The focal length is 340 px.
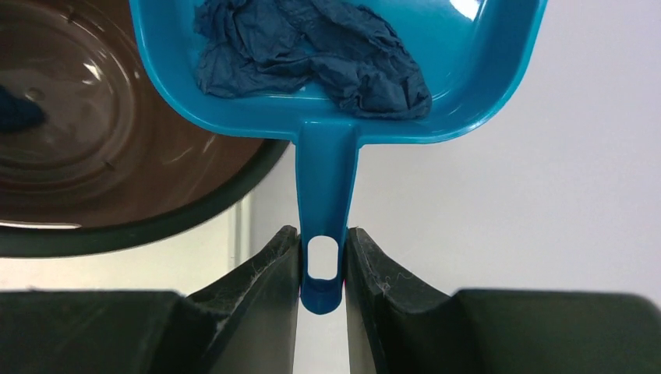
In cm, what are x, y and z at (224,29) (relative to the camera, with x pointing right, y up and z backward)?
(-3.4, 5.2, -11.2)

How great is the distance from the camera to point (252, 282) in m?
0.078

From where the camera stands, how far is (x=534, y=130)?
0.287 metres

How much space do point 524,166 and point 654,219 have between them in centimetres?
10.1

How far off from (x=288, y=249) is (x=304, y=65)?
2.35 inches

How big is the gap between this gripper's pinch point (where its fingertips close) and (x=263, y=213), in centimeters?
29.8

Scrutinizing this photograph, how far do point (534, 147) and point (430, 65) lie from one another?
0.714 ft

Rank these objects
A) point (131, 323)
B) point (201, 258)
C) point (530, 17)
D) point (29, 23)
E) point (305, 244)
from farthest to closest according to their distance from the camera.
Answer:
point (201, 258) > point (29, 23) > point (305, 244) > point (530, 17) > point (131, 323)

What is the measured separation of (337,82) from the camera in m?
0.111

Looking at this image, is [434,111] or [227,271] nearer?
[434,111]

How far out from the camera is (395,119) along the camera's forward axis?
0.369 feet

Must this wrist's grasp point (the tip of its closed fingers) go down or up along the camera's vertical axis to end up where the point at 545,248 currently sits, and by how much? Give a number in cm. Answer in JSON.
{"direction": "down", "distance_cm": 3.6}

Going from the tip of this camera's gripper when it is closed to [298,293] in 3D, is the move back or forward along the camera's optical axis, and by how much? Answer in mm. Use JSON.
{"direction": "back", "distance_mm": 20}

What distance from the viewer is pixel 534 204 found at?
0.293 metres

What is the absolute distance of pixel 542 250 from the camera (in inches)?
11.58

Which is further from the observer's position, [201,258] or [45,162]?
[201,258]

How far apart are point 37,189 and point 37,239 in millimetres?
246

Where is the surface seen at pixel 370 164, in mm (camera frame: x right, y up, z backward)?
(42, 21, -332)

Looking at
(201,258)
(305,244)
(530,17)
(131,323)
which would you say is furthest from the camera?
(201,258)

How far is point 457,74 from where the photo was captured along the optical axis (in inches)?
4.88

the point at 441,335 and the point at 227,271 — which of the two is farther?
the point at 227,271

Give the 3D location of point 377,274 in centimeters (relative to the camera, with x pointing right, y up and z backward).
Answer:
(1.2, -2.2, -8.3)

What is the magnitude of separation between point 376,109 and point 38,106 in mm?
319

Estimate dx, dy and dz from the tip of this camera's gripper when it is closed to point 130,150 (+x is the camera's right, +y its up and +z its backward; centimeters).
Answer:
(-18.4, 5.2, -16.8)

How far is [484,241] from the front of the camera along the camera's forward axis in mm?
309

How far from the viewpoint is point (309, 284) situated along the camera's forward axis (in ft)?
0.422
